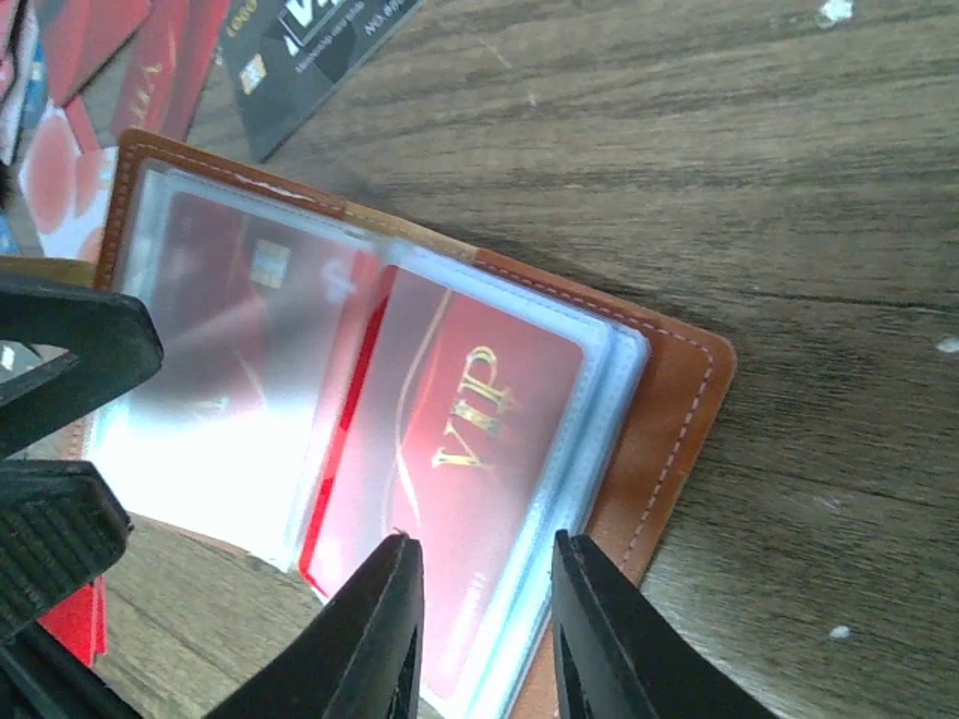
Prompt: Was the camera aimed too far left to have the black VIP card seen at (291,51) centred?
Response: no

Prompt: Which side of the image centre has room free of the black VIP card seen at (291,51), left or right?
Response: right

Prompt: Would packing the red credit card seen at (174,45) away shrink the tally of items left of the gripper in the camera's view?
Response: yes

Prompt: Which side edge of the image is the card holder seen at (670,411) not close to, right or left?
Response: left

